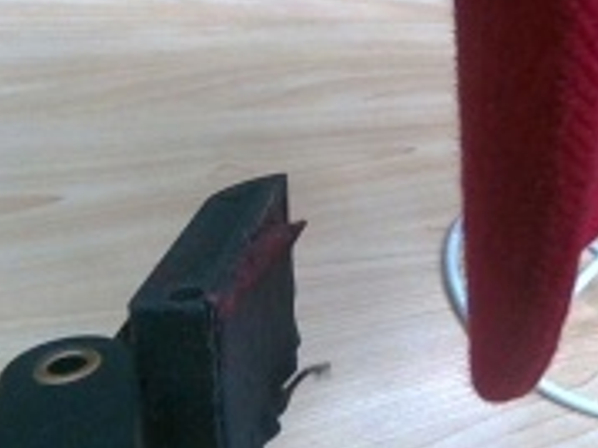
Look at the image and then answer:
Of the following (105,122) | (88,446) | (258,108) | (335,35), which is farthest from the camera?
(335,35)

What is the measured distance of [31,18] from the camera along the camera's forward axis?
1.353ft

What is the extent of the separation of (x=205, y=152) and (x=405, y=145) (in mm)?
107

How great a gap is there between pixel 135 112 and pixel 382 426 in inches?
7.85

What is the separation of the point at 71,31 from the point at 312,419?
26.1cm

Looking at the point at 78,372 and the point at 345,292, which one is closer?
the point at 78,372

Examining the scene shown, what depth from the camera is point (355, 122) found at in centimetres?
39.7

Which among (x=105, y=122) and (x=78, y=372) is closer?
(x=78, y=372)

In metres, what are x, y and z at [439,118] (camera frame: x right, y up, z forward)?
(0.082, 0.061, 0.414)

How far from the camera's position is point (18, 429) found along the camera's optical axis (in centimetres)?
6.5

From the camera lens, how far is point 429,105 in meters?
0.423

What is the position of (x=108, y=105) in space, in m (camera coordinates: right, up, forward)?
(-0.090, 0.058, 0.367)

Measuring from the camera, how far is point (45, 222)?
11.99 inches

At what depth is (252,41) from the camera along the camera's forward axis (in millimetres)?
437

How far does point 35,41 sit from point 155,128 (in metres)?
0.091

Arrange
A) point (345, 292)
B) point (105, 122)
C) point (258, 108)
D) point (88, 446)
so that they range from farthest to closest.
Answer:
point (258, 108), point (105, 122), point (345, 292), point (88, 446)

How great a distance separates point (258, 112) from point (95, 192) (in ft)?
0.336

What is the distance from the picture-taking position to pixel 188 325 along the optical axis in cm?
7.3

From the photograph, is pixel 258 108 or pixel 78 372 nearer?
pixel 78 372

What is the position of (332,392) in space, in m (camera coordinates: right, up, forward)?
(0.013, -0.061, 0.266)

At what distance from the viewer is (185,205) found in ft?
1.066

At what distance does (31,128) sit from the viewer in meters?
0.345

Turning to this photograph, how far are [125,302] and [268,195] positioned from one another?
19.8 centimetres
